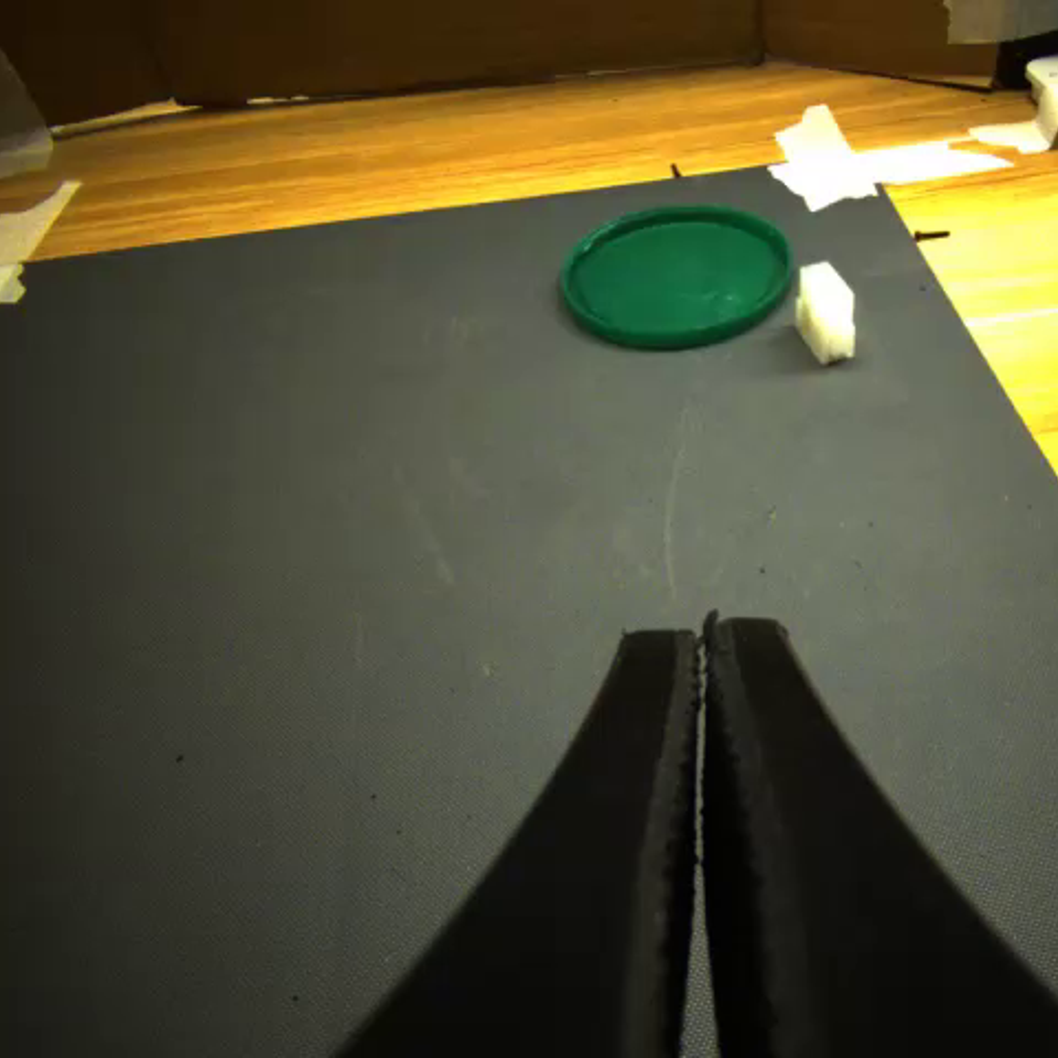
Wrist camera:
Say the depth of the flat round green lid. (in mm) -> The depth of the flat round green lid is 428 mm.
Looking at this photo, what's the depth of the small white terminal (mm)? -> The small white terminal has a depth from the camera of 380 mm.
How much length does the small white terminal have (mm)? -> The estimated length of the small white terminal is 30 mm.
